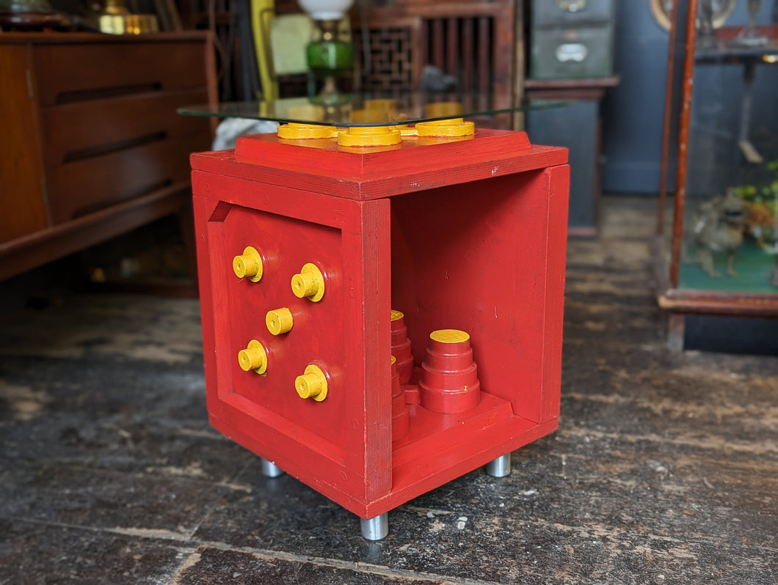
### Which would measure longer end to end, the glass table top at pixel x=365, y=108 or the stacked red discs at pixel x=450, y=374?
glass table top

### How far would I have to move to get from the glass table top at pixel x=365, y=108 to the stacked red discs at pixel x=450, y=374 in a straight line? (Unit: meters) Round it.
0.5

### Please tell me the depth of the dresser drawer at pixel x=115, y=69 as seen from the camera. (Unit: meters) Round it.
2.3

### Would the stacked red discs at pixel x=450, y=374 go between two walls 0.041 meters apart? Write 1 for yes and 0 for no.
0

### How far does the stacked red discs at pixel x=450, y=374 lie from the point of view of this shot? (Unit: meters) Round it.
1.9

